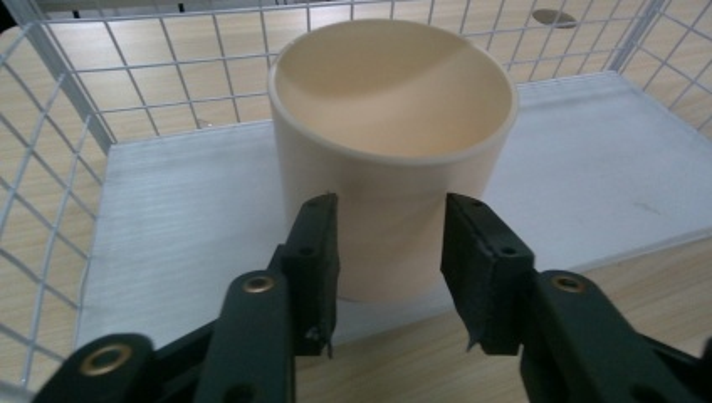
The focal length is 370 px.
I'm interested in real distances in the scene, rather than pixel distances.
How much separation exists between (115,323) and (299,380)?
8.3 centimetres

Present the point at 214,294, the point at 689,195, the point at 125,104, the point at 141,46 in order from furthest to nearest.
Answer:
the point at 141,46 > the point at 125,104 > the point at 689,195 > the point at 214,294

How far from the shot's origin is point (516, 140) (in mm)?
244

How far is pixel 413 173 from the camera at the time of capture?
9.2 cm

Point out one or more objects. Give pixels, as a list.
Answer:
- cream cup [392, 151]

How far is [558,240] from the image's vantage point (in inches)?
7.61

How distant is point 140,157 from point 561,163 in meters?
0.26

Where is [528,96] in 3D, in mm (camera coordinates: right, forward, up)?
(131, 276, 80)

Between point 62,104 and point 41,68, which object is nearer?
point 62,104

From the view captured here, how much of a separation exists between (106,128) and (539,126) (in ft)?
0.94

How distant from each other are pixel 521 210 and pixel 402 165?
5.60 inches

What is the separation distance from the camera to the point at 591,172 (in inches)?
8.97

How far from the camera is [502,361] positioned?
0.17m

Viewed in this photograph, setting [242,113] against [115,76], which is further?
[115,76]

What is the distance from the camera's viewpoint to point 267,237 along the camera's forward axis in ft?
0.61

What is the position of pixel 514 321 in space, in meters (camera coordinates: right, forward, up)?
(0.033, 0.075, -0.025)

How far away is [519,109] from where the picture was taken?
0.27 m

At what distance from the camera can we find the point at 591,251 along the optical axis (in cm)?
19.0
